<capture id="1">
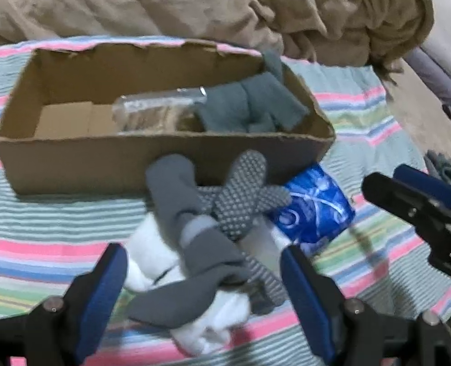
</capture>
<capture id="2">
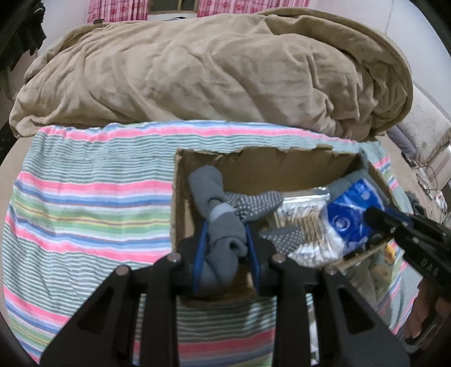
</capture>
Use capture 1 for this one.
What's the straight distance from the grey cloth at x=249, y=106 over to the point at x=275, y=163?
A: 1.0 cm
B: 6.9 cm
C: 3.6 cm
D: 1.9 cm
B
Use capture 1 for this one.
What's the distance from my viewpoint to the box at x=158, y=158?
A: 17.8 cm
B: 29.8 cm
A
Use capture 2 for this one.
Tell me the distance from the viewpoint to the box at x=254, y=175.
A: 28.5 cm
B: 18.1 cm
B
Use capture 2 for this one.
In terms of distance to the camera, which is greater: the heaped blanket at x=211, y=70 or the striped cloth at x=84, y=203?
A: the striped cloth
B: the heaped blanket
B
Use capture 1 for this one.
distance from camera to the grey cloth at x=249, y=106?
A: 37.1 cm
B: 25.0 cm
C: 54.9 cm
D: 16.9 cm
B
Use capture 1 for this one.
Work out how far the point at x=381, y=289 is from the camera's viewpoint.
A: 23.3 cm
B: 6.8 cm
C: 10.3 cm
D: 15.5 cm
A
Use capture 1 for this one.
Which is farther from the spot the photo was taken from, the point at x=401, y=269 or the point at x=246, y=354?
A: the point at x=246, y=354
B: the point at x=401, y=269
B
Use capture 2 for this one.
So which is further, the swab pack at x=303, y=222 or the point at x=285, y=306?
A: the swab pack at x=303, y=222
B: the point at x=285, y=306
A
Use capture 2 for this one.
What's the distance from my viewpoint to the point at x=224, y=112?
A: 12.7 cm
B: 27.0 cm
B
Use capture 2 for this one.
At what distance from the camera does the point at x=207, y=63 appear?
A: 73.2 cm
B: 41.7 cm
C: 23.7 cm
C
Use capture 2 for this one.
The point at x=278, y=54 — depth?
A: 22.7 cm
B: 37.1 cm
A
